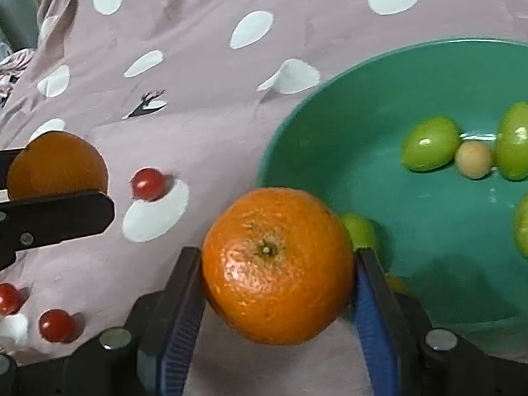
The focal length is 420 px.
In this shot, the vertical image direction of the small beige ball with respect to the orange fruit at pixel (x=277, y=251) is up.
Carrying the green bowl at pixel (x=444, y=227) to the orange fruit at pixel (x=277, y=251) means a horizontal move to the left in the frame.
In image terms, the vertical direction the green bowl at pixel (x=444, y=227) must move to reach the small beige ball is up.
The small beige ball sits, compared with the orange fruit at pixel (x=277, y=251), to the right in the photo.
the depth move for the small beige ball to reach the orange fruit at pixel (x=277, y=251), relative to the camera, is closer
